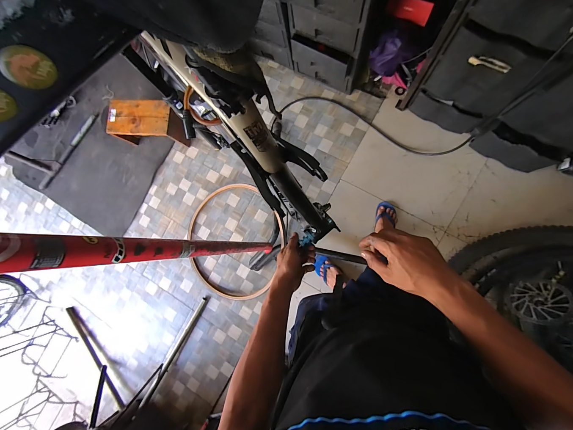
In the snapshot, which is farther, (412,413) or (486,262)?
(486,262)

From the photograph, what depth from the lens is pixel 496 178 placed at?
119.5 cm

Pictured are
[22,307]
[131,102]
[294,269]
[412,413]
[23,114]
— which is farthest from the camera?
[22,307]

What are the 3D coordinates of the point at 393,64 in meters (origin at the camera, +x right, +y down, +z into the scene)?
(0.516, -0.725, 1.166)

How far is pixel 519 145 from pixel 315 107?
95.9 cm

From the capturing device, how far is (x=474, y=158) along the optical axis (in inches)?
48.02

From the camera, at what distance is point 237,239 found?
4.705 feet

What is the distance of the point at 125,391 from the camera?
1.44 meters

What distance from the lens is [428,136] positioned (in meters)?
1.29

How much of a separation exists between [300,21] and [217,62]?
3.773 feet

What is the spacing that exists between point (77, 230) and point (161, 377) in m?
1.07

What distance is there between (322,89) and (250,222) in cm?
87.2

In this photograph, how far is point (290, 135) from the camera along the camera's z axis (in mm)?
1448

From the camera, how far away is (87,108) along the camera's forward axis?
1.59 m

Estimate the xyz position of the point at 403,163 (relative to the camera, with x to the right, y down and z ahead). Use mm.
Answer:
(616, -272, 1282)

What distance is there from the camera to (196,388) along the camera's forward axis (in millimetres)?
1387

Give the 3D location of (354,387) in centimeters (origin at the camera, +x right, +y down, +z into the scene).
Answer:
(7.0, 17.9, 25.2)

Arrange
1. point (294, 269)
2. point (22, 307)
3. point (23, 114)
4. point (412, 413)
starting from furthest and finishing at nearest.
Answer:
point (22, 307) → point (294, 269) → point (412, 413) → point (23, 114)

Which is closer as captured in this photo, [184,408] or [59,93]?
[59,93]

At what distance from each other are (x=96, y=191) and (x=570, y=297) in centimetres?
233.1

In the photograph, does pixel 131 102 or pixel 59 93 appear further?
pixel 131 102

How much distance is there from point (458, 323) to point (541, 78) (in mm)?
936

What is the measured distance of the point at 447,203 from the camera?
4.068 feet
